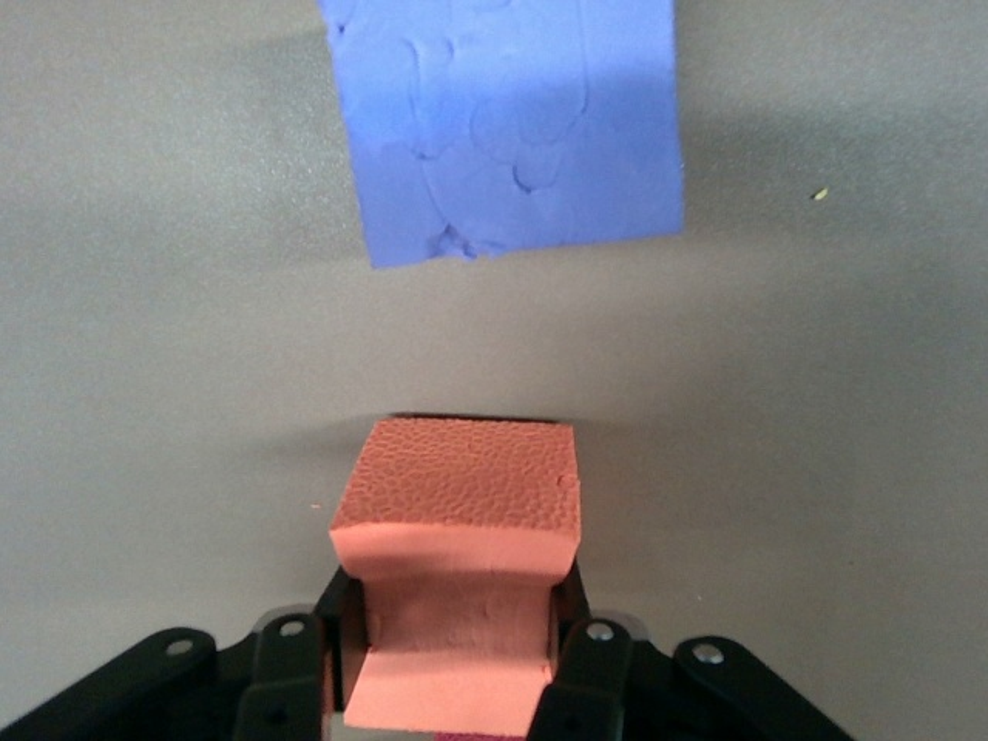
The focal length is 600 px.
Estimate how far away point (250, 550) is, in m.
0.213
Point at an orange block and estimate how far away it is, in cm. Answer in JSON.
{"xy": [459, 494], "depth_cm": 14.4}
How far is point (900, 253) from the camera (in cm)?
16.8
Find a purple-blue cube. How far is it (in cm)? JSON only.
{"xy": [510, 122], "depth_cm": 10.9}
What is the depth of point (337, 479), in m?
0.201
